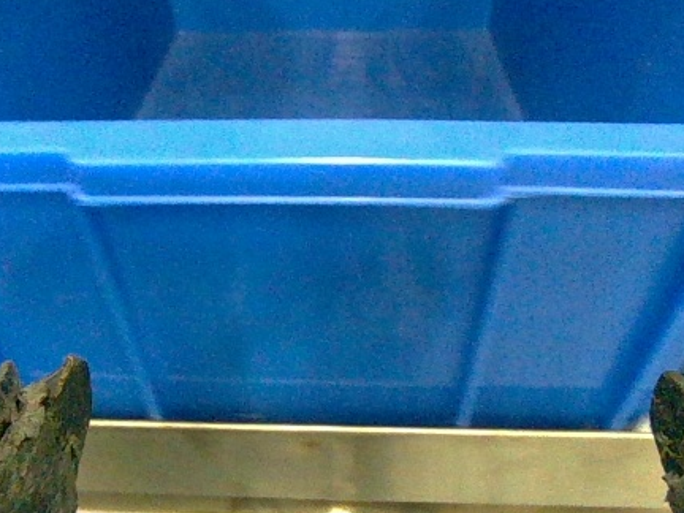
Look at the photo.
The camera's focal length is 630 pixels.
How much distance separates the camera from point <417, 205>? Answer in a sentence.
The distance from the camera to point <417, 205> comes out to 6.7 inches.

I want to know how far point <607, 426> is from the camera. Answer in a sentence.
From the viewpoint of this photo, point <607, 426> is 10.4 inches away.

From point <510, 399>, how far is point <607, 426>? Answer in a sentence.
The segment joining point <510, 399> and point <607, 426> has a length of 1.7 inches.

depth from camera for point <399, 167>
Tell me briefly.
Along the camera's viewing axis, point <399, 167> is 6.4 inches out.

